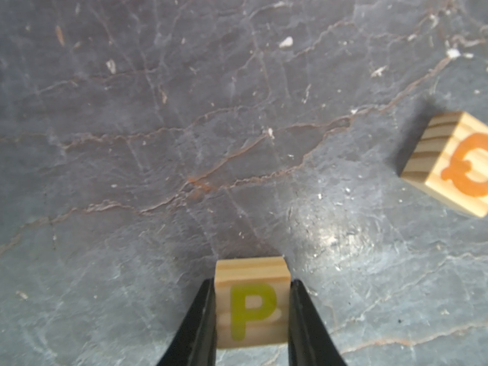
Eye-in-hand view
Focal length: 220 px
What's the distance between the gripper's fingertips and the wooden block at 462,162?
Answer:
Estimated at 9.7 cm.
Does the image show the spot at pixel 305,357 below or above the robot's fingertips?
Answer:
The spot at pixel 305,357 appears below the robot's fingertips in the image.
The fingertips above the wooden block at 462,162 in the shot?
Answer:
No.
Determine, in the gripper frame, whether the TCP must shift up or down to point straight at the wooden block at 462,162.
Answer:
Move the gripper up.
